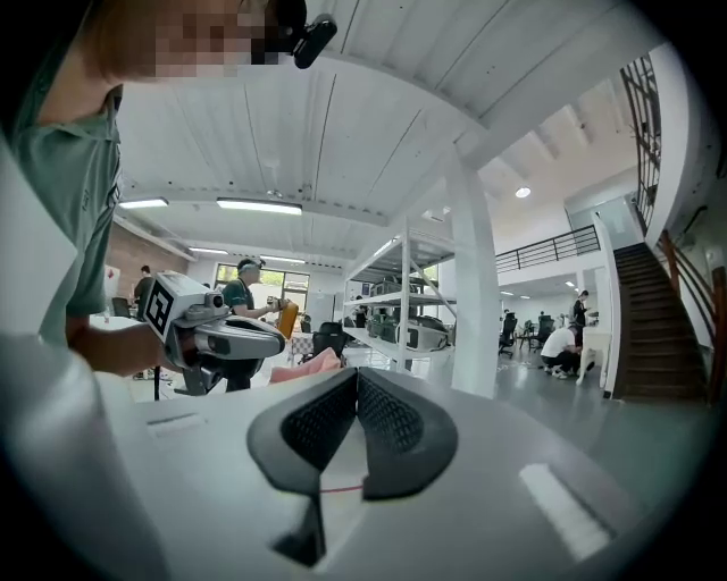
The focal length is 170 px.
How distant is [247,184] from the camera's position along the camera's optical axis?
1.950 m

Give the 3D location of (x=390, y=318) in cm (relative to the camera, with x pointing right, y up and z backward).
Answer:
(29.1, -33.4, -170.2)

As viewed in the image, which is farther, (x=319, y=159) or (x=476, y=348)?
(x=319, y=159)

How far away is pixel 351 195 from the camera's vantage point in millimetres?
2275

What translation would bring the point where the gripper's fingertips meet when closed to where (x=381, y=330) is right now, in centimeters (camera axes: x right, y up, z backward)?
(21.2, -42.3, -164.6)

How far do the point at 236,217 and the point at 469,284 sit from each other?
12.724 ft

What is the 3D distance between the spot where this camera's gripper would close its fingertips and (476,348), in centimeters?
121.7

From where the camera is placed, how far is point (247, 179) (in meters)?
1.859

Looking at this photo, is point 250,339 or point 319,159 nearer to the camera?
point 250,339

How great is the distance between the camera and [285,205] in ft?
6.436

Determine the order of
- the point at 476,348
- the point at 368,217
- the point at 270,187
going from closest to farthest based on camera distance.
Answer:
the point at 476,348 → the point at 270,187 → the point at 368,217

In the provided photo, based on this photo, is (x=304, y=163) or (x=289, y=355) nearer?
(x=304, y=163)

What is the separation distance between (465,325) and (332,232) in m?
3.084

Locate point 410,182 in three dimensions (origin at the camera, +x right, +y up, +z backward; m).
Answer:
(0.612, 1.289, -1.903)

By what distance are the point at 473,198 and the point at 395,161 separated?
3.130 ft

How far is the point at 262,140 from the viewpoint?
4.254 ft

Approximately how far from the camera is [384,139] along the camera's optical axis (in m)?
1.339

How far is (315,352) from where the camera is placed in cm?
218.9

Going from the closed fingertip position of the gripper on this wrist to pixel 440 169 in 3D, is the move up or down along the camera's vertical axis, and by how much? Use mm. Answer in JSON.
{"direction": "up", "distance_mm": 1245}

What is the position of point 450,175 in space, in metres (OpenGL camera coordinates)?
(0.816, 1.013, -1.311)

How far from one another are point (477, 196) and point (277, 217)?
3.103 m

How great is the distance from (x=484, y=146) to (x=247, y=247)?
509.9cm

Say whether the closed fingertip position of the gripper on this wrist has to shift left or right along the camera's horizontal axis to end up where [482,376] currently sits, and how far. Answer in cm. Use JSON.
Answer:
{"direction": "right", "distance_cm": 82.4}

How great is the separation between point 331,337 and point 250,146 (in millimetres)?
2514

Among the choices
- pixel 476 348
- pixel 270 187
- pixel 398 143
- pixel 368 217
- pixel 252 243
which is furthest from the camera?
pixel 252 243

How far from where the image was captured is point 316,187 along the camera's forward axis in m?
2.117

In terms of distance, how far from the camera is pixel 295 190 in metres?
2.151
